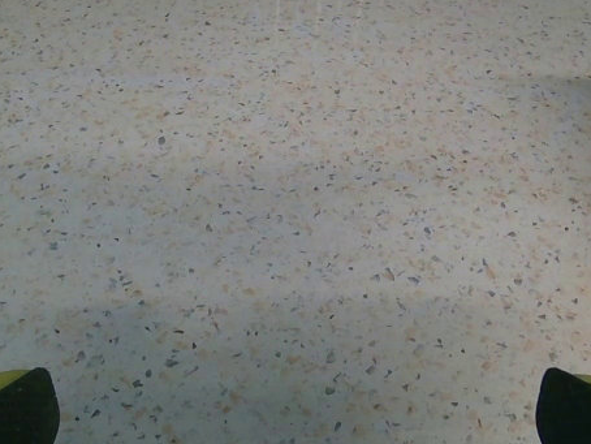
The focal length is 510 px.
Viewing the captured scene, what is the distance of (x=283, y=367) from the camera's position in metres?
0.170

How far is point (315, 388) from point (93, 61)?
213 millimetres

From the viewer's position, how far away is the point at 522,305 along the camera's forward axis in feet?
0.629

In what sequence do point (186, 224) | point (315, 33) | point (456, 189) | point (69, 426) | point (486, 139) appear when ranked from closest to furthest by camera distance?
point (69, 426) < point (186, 224) < point (456, 189) < point (486, 139) < point (315, 33)

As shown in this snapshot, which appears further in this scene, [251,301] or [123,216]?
[123,216]

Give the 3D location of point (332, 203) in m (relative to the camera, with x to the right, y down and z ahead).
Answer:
(0.016, -0.008, 0.218)

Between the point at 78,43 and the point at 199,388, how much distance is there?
0.713 feet

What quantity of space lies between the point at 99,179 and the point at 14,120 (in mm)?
62

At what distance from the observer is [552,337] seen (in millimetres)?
184

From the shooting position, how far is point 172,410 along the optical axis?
0.159 meters

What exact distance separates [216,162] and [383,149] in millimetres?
79

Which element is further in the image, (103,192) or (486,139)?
(486,139)

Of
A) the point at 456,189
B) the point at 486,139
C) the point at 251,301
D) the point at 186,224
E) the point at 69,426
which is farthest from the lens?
the point at 486,139

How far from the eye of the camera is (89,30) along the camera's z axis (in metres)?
0.293

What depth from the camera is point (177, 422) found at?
0.515 ft

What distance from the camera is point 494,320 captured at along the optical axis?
0.187 metres

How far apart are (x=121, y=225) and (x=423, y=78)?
18.0 centimetres

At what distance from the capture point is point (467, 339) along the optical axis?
0.595ft

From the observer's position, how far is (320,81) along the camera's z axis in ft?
0.897

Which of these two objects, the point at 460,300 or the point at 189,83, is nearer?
the point at 460,300

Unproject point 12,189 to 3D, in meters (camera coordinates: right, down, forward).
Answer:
(-0.120, -0.014, 0.213)

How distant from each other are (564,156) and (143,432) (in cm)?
22.2

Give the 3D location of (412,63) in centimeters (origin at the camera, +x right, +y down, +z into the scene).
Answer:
(6.7, -9.1, 28.9)
